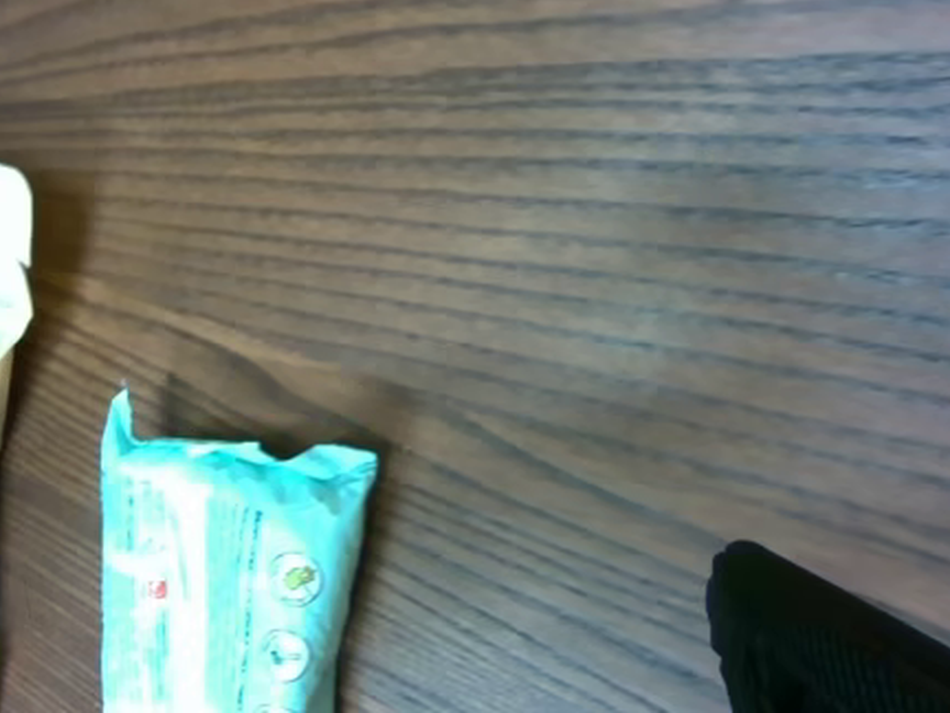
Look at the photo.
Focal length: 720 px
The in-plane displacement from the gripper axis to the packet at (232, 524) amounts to 0.033 m left and 0.045 m down.
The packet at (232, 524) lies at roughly 0.170 m from the camera.
